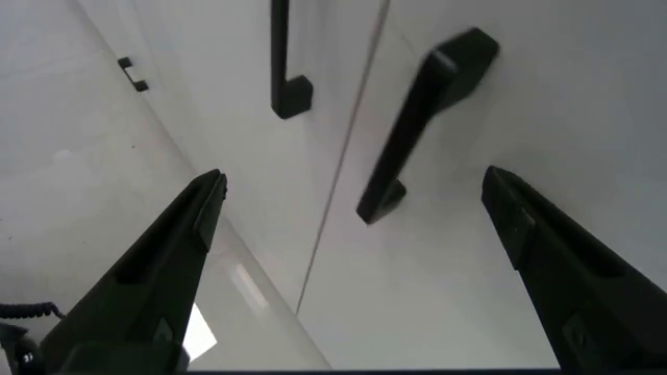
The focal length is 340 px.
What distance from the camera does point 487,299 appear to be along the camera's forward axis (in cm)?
16.3

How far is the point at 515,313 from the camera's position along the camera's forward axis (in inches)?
6.01

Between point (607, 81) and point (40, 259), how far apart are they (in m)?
0.93

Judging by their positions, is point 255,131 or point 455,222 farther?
point 255,131

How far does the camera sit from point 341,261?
0.30 meters

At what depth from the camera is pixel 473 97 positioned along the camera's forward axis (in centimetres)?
11.9

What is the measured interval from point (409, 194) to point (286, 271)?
0.36 meters

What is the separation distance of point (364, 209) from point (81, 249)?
789mm

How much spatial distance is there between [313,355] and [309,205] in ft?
1.55

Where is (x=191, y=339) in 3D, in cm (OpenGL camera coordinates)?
(-27.1, -28.9, -65.6)

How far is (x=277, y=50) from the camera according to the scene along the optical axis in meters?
0.17

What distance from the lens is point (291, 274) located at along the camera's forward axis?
1.595ft

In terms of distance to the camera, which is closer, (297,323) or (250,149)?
(250,149)

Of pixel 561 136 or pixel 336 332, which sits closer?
pixel 561 136

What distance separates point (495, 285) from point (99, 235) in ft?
2.66

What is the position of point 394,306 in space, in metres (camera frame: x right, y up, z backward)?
(0.047, -0.088, -0.255)

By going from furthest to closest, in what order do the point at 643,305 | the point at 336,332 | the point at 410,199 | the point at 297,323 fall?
the point at 297,323
the point at 336,332
the point at 410,199
the point at 643,305

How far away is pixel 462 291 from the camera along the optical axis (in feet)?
0.58

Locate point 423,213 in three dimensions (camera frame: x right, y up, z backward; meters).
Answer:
(0.047, -0.012, -0.173)

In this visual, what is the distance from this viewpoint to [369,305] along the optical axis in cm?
29.7

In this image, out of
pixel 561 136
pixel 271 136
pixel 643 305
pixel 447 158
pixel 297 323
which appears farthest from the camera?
pixel 297 323

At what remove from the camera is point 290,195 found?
0.33 metres

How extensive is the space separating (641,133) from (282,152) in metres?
0.24
